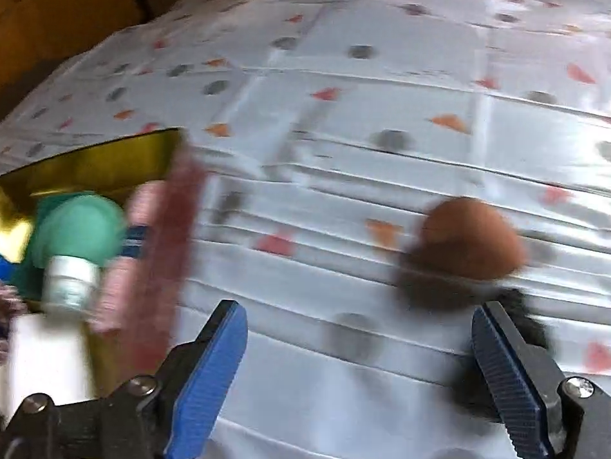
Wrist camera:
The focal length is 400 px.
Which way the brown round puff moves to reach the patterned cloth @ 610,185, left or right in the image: right.
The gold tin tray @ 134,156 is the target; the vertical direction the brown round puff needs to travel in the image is up.
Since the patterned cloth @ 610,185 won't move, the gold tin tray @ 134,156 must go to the right in the image to meet it.
